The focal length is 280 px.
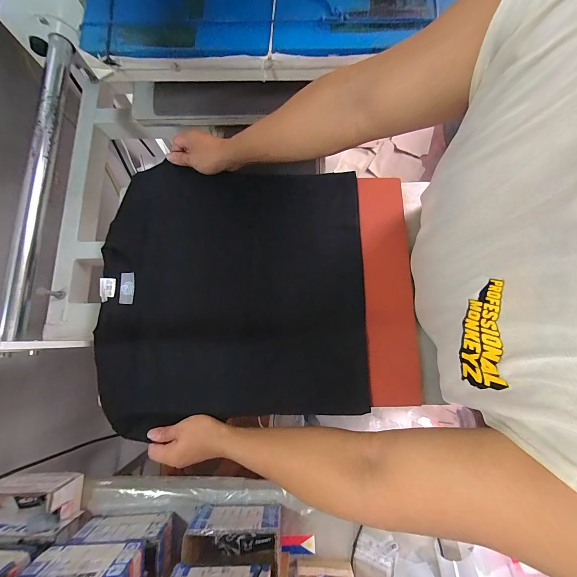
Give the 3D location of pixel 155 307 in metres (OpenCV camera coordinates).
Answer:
(-0.231, 0.033, 0.479)

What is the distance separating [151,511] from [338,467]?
0.460 metres

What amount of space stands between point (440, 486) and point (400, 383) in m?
0.235

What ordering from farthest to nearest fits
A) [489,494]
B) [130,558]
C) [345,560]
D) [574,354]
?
[345,560] > [130,558] > [489,494] > [574,354]

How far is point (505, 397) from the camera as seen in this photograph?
0.698ft

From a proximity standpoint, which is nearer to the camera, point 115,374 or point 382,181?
point 115,374

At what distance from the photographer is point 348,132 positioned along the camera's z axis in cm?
36.6

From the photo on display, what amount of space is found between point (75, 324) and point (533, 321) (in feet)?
2.420

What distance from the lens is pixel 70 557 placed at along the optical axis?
420 millimetres

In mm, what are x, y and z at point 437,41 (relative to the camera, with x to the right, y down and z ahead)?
(135, -224, 250)

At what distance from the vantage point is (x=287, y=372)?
467 mm

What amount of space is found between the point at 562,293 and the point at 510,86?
158 millimetres

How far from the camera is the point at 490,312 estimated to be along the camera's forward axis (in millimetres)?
230

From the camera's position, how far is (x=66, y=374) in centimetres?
74.4

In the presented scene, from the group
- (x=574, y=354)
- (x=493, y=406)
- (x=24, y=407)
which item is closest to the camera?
(x=574, y=354)

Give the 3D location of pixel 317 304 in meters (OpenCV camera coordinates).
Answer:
(0.051, 0.028, 0.487)

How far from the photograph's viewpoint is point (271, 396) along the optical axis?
456 millimetres

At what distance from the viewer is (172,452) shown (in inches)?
16.25

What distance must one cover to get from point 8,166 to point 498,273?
2.933ft

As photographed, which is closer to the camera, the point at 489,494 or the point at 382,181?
the point at 489,494

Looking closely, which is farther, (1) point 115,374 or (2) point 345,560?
(2) point 345,560

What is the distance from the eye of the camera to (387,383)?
450 mm

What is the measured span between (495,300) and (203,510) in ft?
1.965
